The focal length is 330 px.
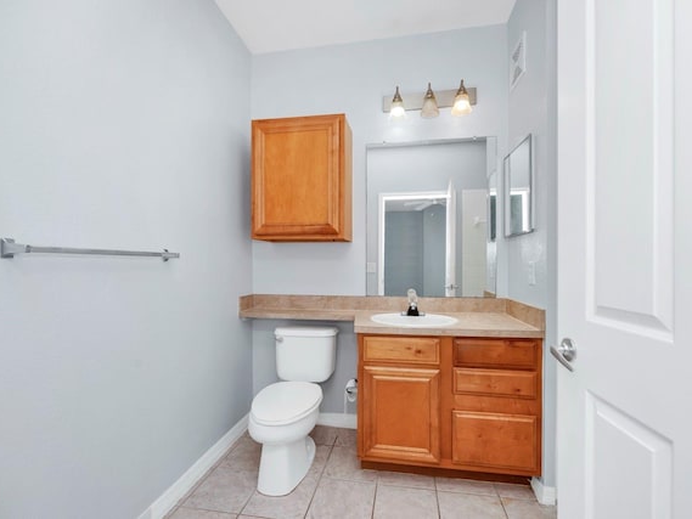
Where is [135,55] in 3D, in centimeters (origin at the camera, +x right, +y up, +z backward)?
(-85, 83, -135)

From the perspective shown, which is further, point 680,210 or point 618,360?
point 618,360

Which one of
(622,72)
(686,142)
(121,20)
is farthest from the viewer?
(121,20)

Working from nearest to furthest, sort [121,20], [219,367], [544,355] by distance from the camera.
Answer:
[121,20] → [544,355] → [219,367]

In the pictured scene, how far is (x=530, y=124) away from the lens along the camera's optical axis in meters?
1.68

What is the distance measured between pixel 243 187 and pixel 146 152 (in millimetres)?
849

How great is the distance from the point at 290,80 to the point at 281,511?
2.54 metres

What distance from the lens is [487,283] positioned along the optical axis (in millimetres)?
2075

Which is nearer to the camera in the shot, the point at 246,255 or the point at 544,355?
the point at 544,355

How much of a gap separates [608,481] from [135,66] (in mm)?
2013

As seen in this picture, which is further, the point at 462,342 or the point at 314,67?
the point at 314,67

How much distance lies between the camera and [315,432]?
219cm

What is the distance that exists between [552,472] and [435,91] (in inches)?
87.3

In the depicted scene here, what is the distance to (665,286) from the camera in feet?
1.83

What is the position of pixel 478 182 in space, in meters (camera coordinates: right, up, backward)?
(0.86, 0.50, -2.10)

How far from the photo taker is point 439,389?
5.38 ft

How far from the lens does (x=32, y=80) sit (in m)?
0.98

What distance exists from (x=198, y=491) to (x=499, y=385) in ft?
5.12

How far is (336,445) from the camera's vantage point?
202 centimetres

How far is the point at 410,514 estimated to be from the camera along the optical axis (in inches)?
57.7

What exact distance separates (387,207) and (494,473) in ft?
5.31

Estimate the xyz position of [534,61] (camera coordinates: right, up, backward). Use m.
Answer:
(0.96, 1.00, -1.63)

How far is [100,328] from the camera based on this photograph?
3.92ft
